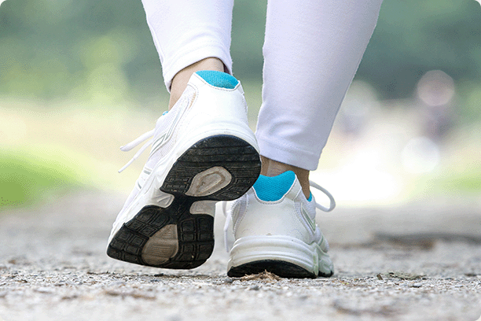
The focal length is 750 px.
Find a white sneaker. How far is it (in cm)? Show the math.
Position in the image: (187, 176)
Edge pixels: (145, 264), (234, 79)
Size in the image = √((234 − 145)² + (264 − 79)²) = 205 px
Real size ≈ 16.4 cm
Depth = focal length × real size ÷ size in the image = 750 × 16.4 ÷ 205 = 60.0 cm
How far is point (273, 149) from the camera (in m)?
0.650
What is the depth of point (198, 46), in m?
0.610
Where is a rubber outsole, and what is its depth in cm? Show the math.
Position in the image: (184, 200)
Edge pixels: (134, 263), (247, 143)
Size in the image = √((247 − 134)² + (263 − 143)²) = 165 px
Real size ≈ 13.5 cm
Depth = focal length × real size ÷ size in the image = 750 × 13.5 ÷ 165 = 61.4 cm
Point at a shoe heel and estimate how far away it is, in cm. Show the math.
Position in the image: (214, 169)
Edge pixels: (160, 187), (259, 158)
Size in the image = √((259 − 160)² + (187 − 158)²) = 103 px
Real size ≈ 7.9 cm
Depth = focal length × real size ÷ size in the image = 750 × 7.9 ÷ 103 = 57.5 cm
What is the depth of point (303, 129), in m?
0.642
